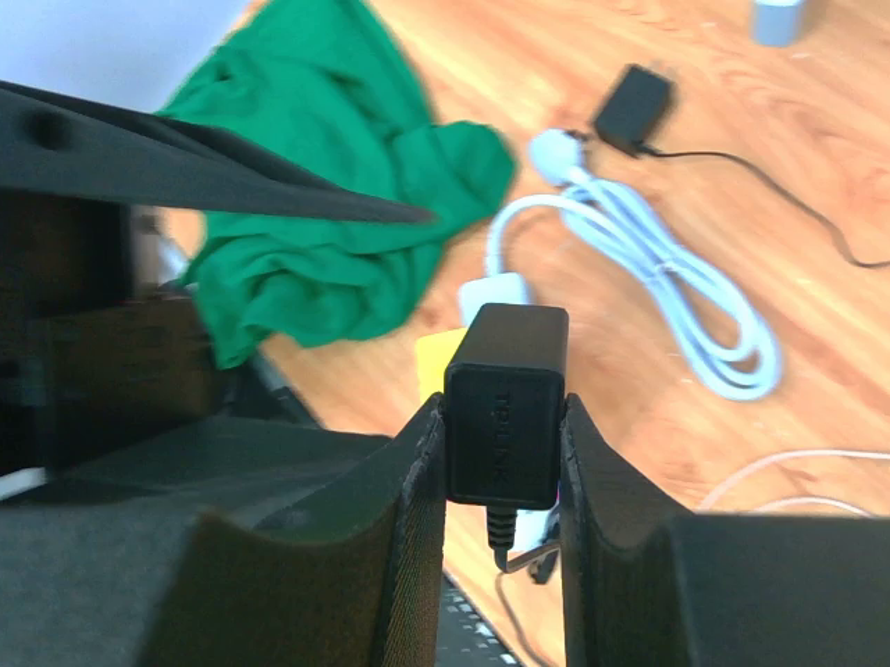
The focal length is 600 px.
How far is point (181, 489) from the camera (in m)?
0.137
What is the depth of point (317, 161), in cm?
43.6
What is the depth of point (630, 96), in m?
0.388
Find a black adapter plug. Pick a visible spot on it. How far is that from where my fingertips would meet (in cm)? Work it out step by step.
Where the fingertips would meet: pixel (507, 409), depth: about 14.9 cm
Black adapter plug: pixel (637, 104), depth: about 38.5 cm
Forward = object depth - fingertip depth = 38.5 - 14.9 = 23.6 cm
Right of the fingertips: about 7.5 cm
Down from the fingertips: about -16.5 cm
Straight-line distance = sqrt(forward^2 + right^2 + down^2) = sqrt(23.6^2 + 7.5^2 + (-16.5)^2) = 29.8 cm
